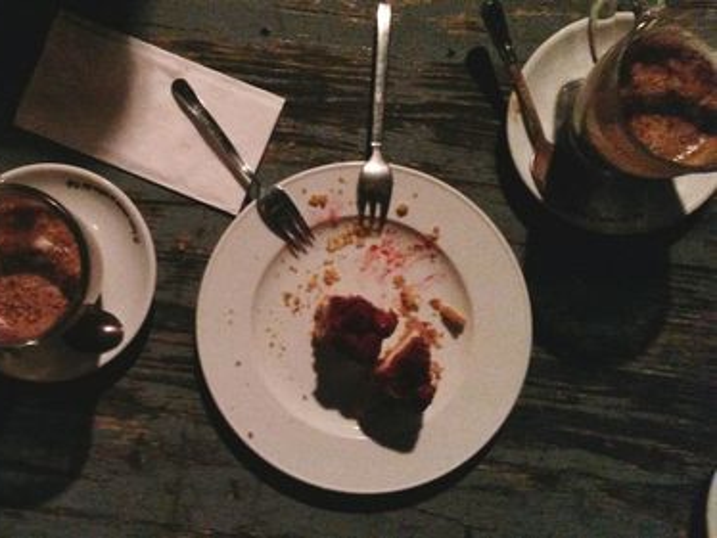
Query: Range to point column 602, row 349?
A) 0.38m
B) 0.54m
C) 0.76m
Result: C)
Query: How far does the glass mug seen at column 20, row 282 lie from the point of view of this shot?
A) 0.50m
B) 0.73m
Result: B)
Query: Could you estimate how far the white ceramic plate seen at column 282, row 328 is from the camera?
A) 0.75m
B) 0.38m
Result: A)
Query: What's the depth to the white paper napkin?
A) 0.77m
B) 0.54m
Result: A)
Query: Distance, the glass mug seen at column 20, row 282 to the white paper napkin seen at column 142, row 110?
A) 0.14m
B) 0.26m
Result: A)
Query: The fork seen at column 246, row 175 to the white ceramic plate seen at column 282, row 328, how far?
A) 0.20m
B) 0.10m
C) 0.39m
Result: B)
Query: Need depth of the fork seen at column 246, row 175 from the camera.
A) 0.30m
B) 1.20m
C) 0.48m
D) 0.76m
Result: D)
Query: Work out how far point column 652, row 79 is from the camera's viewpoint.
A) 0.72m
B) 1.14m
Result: A)
